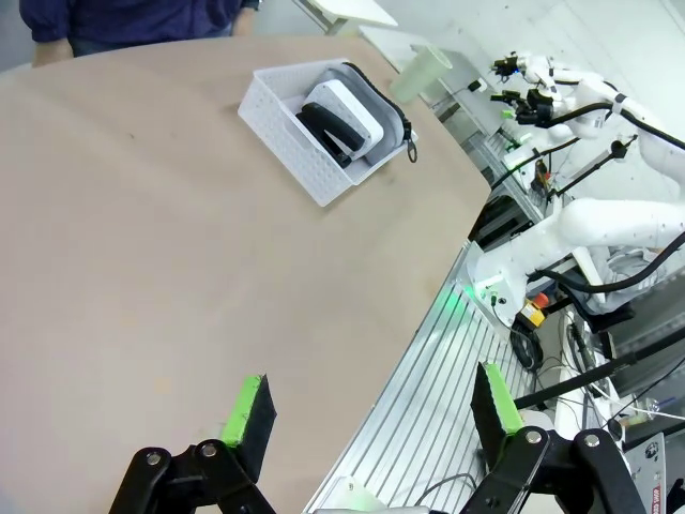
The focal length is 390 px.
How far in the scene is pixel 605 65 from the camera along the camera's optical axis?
2.736 metres

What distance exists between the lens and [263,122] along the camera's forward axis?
51.2 centimetres

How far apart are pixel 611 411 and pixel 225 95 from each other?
1.444m

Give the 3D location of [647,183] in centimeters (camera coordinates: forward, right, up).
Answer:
(299.0, 296.8, 93.1)

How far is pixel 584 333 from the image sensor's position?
1.161 m

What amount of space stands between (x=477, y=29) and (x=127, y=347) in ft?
13.641

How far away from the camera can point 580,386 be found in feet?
1.856

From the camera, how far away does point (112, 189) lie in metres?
0.350

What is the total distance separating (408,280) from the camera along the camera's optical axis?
60.0cm

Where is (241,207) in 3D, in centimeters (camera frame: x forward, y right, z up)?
(45.4, -13.3, 8.5)

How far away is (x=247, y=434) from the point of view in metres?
0.106

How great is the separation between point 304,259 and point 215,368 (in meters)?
0.189

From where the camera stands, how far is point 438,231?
0.735 meters

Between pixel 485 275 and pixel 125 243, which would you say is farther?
pixel 485 275

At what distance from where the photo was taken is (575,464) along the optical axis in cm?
8.5

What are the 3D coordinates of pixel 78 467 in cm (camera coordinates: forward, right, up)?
(22.4, -21.3, -15.0)

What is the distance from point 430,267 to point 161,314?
18.03 inches

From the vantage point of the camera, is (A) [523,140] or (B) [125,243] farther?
(A) [523,140]

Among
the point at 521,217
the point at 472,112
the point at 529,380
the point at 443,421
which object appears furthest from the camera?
the point at 521,217

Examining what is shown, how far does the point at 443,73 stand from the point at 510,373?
794mm

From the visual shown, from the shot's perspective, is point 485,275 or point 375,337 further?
point 485,275

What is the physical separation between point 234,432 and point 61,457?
24.3 centimetres

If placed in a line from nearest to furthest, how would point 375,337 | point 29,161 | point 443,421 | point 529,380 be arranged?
point 29,161 → point 375,337 → point 443,421 → point 529,380
